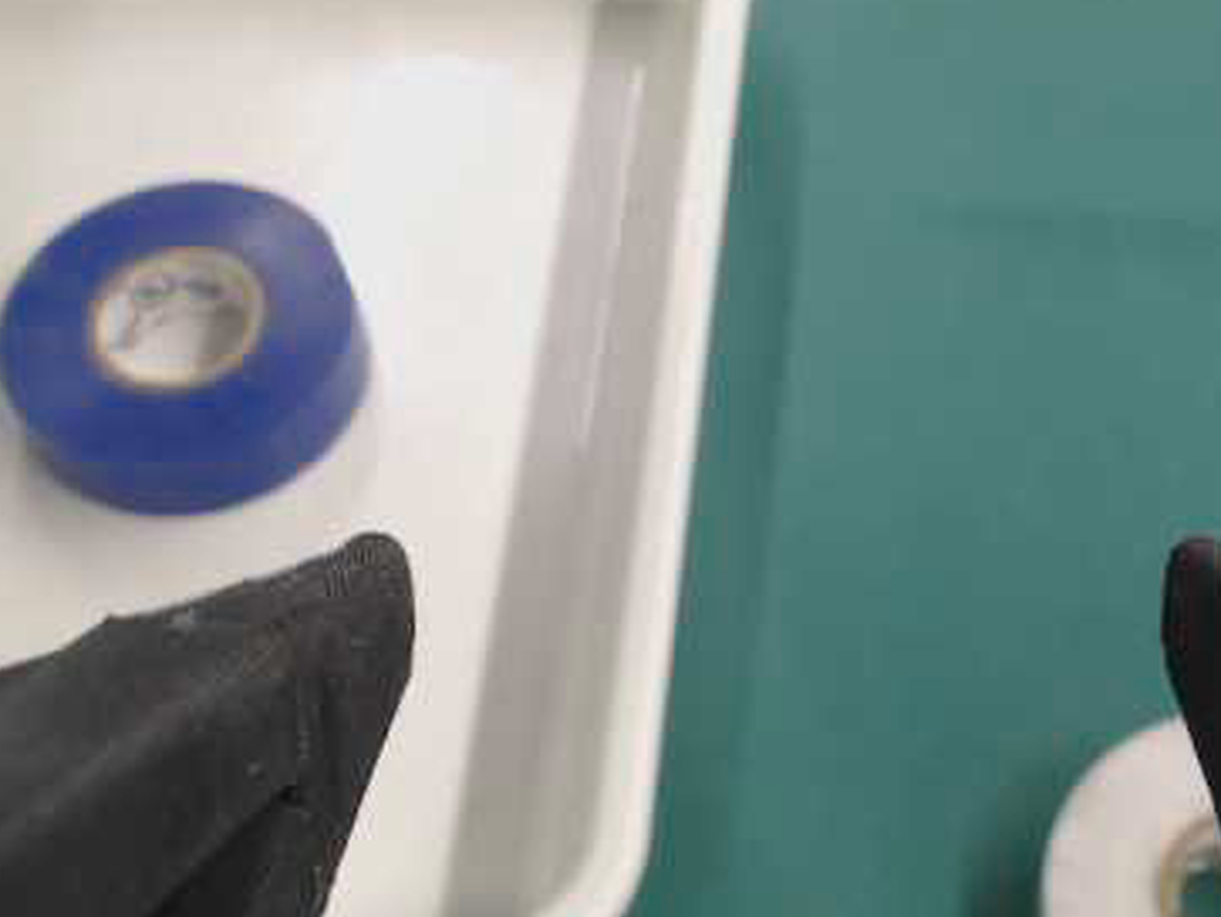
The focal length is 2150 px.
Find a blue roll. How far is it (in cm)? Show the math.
Pixel: (180, 338)
Endpoints: (27, 426), (341, 270)
Span in the image = √((341 - 27)² + (426 - 270)²) = 351 px
Real span ≈ 7.3 cm
Distance = focal length · real span / span in the image = 2150 · 7.3 / 351 = 44.7 cm
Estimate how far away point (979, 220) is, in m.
0.495
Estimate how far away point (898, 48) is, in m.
0.524
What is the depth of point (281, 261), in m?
0.463
